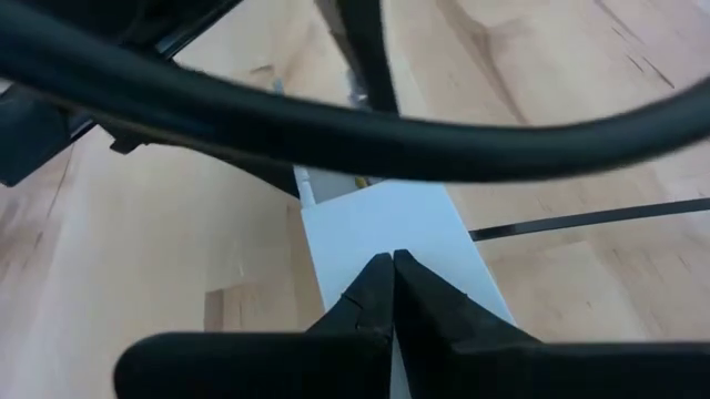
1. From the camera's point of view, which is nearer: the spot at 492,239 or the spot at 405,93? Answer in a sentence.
The spot at 492,239 is closest.
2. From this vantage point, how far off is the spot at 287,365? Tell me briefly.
Roughly 3.6 cm.
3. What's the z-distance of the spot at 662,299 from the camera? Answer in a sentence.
The spot at 662,299 sits about 11.6 cm away.
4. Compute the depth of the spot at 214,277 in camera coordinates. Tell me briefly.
Around 14.3 cm.
